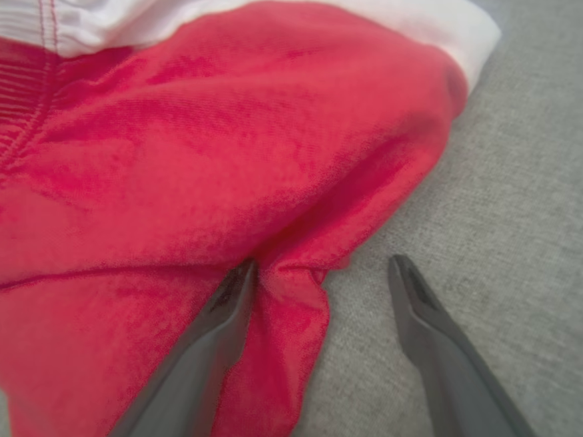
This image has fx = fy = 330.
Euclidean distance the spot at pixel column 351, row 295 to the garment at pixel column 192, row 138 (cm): 5.9
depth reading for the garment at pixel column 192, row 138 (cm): 8.9
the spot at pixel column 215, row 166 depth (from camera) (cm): 8.4
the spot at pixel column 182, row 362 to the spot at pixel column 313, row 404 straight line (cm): 3.4
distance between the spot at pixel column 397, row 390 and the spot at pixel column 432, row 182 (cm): 5.7
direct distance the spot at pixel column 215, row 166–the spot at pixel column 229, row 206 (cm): 1.2
